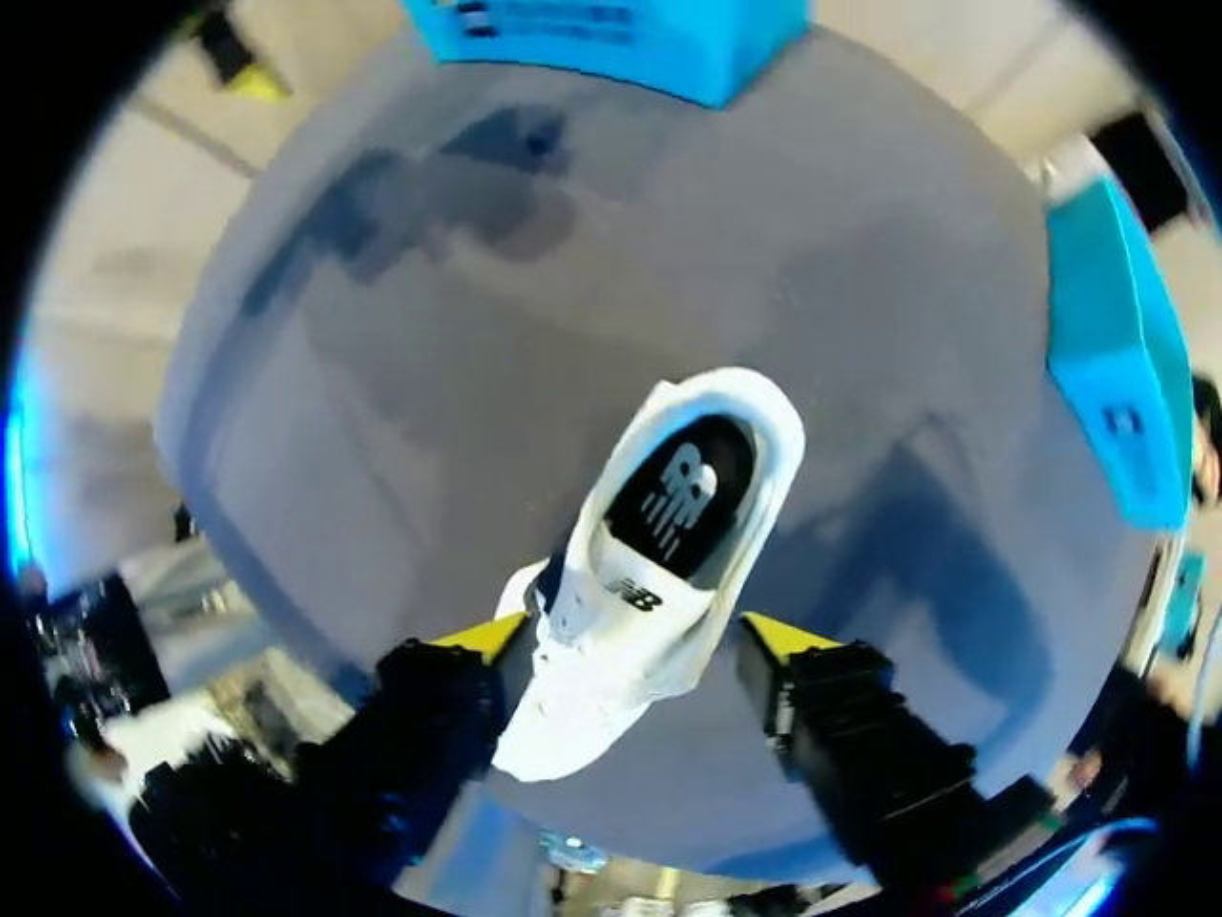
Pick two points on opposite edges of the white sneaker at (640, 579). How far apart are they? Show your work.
True span: about 7.3 cm
Edge pixels: (575, 530), (718, 638)
Apparent span = sqrt((718 - 575)^2 + (638 - 530)^2) = 179 px
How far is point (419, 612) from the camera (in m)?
0.257
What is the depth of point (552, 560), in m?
0.249
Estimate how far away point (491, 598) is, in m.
0.255
